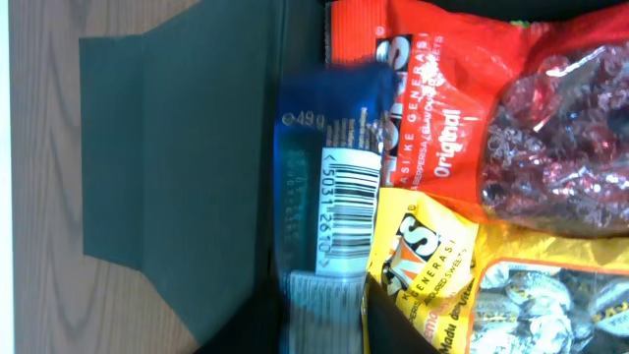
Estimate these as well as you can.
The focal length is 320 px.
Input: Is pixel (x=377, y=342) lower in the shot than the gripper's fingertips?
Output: Yep.
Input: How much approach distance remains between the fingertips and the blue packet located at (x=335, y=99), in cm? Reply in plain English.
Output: In the gripper's forward direction, the gap from the tips to the blue packet located at (x=335, y=99) measures 0.9 cm.
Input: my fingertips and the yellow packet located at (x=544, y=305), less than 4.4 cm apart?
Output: nope
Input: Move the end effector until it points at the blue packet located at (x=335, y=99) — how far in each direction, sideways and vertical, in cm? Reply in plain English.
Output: Getting the TCP in line with the blue packet located at (x=335, y=99) takes 0.5 cm to the right and 5.5 cm up.
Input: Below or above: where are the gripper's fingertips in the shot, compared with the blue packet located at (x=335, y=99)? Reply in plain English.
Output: The gripper's fingertips appear below the blue packet located at (x=335, y=99) in the shot.
